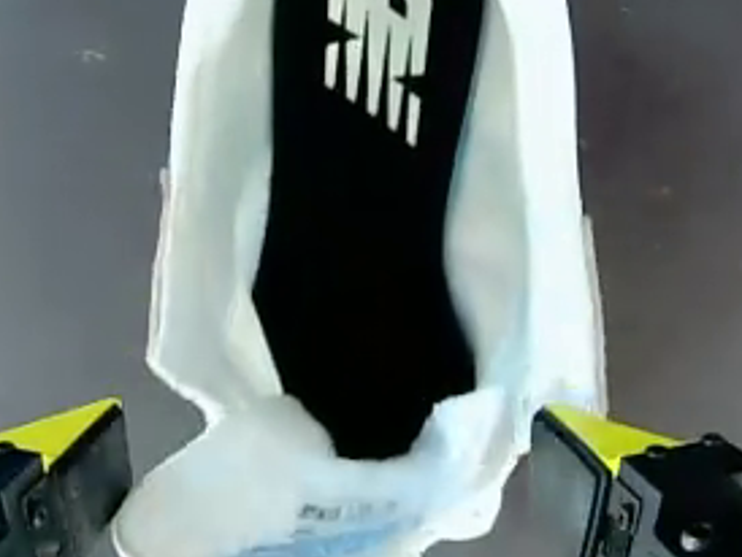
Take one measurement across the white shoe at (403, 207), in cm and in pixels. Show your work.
True size ≈ 9.5 cm
Endpoints: (167, 175), (586, 232)
Size in pixels = √((586 − 167)² + (232 − 175)²) = 423 px
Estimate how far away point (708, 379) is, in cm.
21.1
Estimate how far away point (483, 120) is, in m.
0.153
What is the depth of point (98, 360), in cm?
28.6
